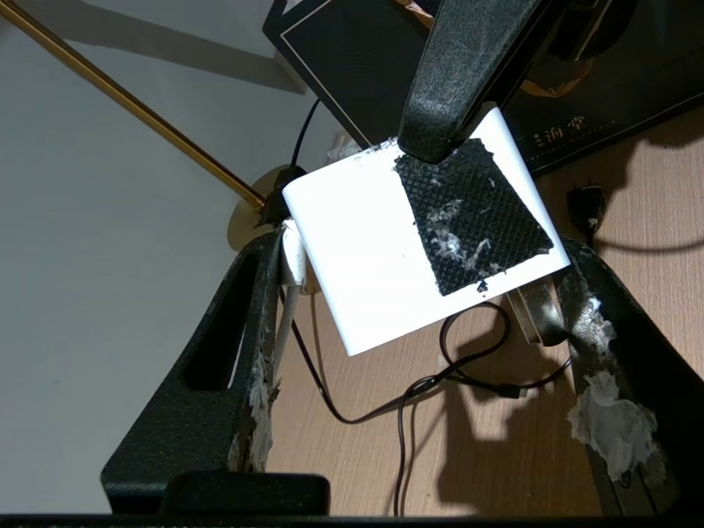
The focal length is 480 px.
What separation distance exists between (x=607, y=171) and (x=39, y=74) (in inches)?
21.48

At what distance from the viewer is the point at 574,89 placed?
39.9 centimetres

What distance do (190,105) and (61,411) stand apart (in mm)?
362

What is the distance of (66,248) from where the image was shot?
0.47 m

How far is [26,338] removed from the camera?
1.453 ft

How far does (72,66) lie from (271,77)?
0.32m

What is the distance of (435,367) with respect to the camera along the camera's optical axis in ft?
1.44

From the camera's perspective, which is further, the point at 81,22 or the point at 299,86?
the point at 299,86

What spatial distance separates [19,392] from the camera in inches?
17.13

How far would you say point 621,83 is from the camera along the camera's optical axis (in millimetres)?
393

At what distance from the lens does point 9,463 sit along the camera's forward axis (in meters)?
0.43

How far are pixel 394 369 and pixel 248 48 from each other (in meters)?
0.48

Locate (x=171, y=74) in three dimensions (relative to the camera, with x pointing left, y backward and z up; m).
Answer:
(0.211, -0.571, 0.223)

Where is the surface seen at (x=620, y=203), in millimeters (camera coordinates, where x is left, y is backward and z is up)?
(-236, -405, 54)

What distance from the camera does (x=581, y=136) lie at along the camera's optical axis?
435 mm

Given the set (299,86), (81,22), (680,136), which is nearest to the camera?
(680,136)

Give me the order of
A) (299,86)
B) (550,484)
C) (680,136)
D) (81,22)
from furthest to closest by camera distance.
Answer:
(299,86)
(81,22)
(680,136)
(550,484)

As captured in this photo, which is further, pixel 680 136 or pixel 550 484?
pixel 680 136

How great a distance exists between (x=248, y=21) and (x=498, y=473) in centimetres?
63.3

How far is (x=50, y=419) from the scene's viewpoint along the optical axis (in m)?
0.45

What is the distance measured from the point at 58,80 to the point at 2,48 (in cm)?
4.6

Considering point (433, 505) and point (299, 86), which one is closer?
point (433, 505)

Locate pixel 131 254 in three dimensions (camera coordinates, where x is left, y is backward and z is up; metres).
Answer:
(0.233, -0.518, 0.010)
